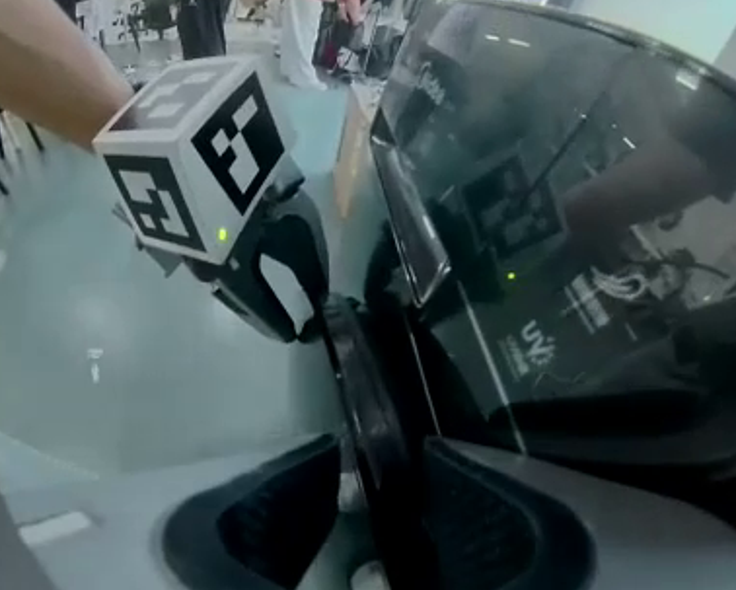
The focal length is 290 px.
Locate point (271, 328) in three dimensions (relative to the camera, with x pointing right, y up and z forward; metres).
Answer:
(-0.079, -0.027, 0.234)

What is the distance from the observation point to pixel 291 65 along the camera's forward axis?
2.19 m

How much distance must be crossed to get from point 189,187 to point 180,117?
3.6cm

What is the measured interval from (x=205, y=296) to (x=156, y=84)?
89.8cm

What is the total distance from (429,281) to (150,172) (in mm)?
150

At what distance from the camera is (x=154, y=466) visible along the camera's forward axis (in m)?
0.59

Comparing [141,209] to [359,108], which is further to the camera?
[359,108]

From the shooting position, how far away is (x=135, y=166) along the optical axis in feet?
0.41

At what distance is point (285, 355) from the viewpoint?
88.3 centimetres

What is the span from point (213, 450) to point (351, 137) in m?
1.20

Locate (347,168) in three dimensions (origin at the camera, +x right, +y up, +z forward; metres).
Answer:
(-0.088, 0.533, 1.179)

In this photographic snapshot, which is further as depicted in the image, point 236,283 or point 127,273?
point 127,273

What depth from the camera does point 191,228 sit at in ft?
0.47

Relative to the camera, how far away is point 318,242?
0.787 ft

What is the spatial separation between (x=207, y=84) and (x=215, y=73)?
0.01 m

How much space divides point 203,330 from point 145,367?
20.7cm

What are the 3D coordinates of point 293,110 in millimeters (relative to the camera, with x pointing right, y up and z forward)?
(-569, 1381, 1958)

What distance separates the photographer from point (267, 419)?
754mm

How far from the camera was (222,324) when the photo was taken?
2.900 feet

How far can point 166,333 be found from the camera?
0.81 meters

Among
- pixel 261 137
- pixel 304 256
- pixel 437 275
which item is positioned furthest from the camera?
pixel 304 256

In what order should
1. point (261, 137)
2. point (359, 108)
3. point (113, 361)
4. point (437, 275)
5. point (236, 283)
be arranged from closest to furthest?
point (437, 275) < point (261, 137) < point (236, 283) < point (113, 361) < point (359, 108)
